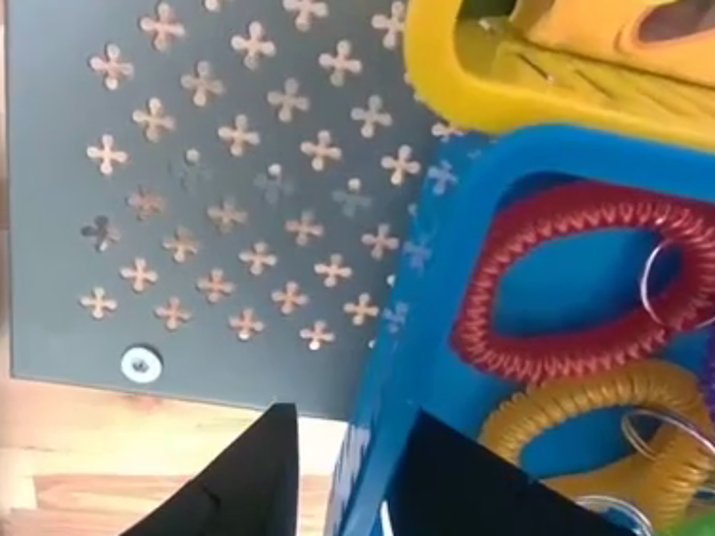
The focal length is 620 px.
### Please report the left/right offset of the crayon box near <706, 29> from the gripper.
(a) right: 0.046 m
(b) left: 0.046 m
a

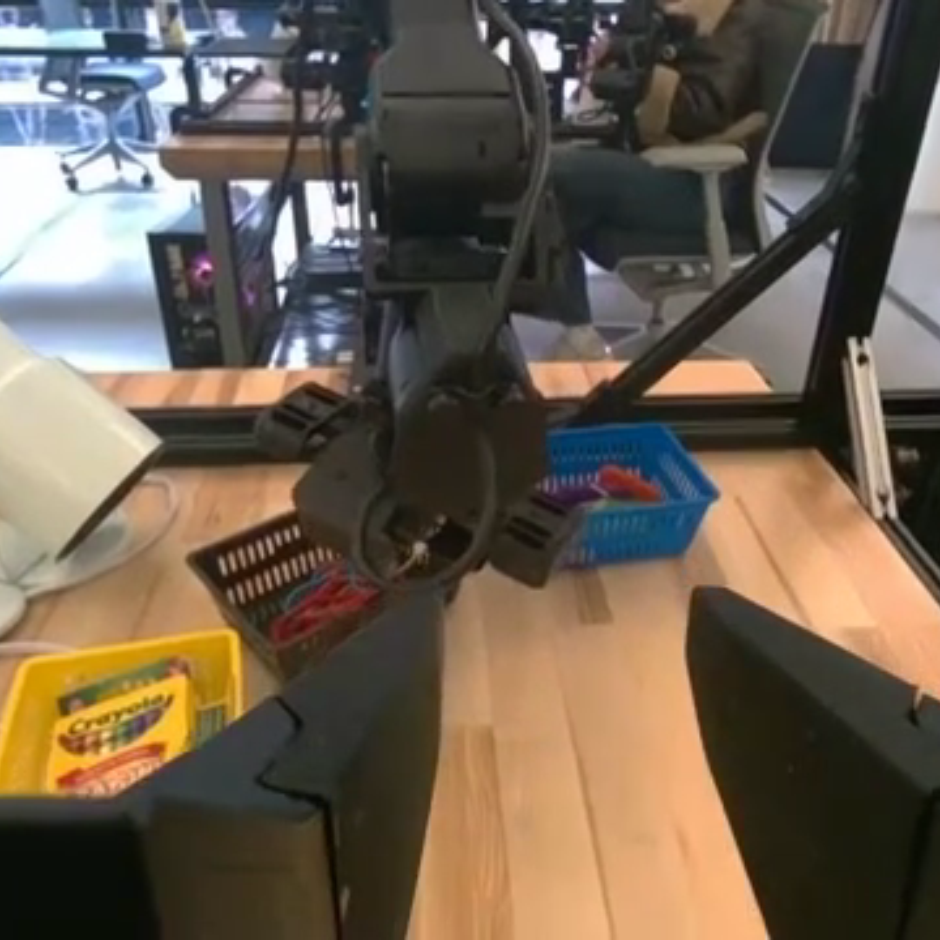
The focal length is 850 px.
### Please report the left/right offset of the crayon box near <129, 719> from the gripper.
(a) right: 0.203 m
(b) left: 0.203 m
b

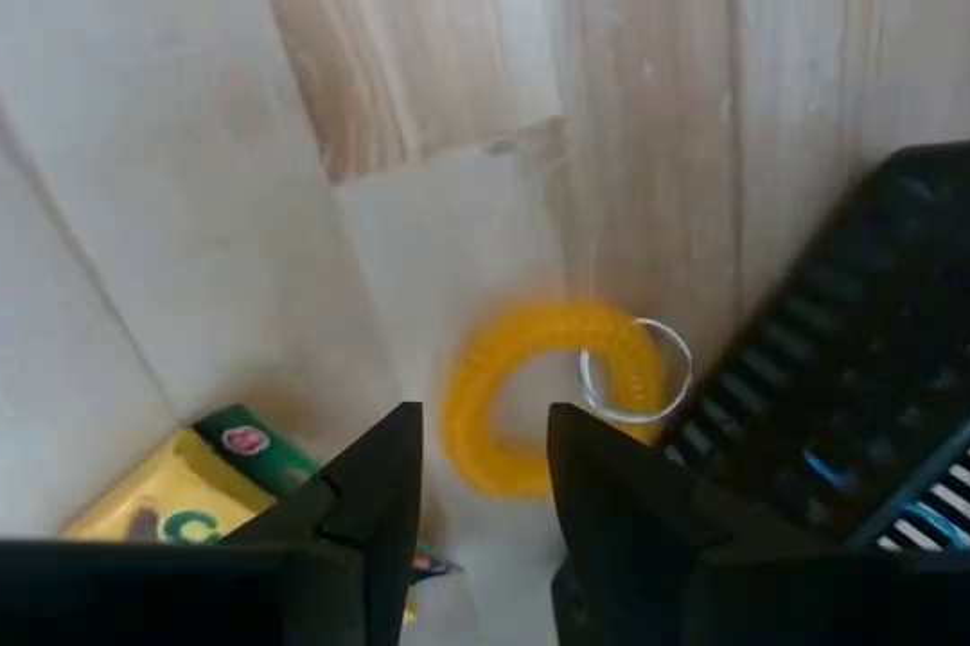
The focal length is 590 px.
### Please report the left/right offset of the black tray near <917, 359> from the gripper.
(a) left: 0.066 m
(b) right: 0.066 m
b

